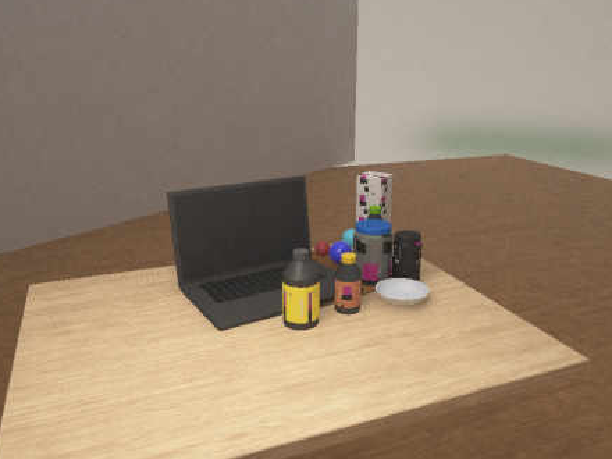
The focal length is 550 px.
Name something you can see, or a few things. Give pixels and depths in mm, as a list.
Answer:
- bottle [348,285]: 1097 mm
- jar [373,249]: 1215 mm
- laptop [241,248]: 1289 mm

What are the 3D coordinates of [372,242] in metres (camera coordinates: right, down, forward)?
(0.145, 0.030, 1.211)

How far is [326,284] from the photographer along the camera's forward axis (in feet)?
4.026

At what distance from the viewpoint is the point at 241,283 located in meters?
1.235

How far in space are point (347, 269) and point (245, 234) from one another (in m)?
0.302

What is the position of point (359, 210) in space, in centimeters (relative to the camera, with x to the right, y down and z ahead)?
(13.7, -4.7, 140.9)

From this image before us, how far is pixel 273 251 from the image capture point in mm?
1331

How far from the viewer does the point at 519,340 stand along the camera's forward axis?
101.0cm

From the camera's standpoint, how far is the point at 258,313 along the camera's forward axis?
3.585ft

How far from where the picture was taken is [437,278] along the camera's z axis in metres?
1.290

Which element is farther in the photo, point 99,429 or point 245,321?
point 245,321

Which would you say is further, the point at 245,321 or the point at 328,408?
the point at 245,321

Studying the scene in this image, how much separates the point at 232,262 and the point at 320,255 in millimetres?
245

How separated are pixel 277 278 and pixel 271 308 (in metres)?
0.148

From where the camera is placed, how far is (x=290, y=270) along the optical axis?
103.8 centimetres

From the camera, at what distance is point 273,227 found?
1.325 m

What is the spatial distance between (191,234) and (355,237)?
360 millimetres
